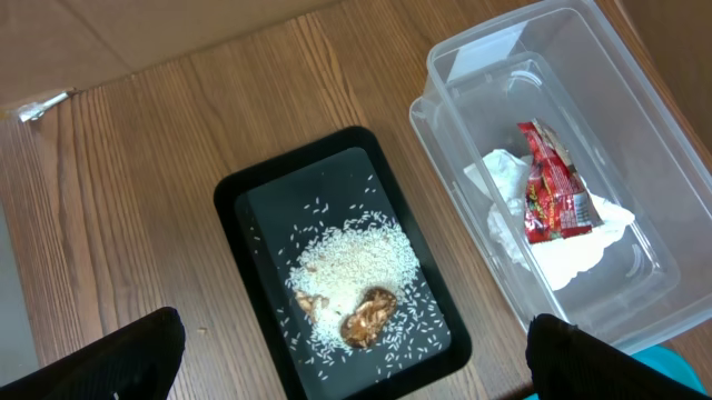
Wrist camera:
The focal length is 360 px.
Which direction, right or left, would you tug the red wrapper to get it farther from the middle of the image?

right

If the centre marker had to be moved to sit on the red wrapper, should the marker go right or left?

right

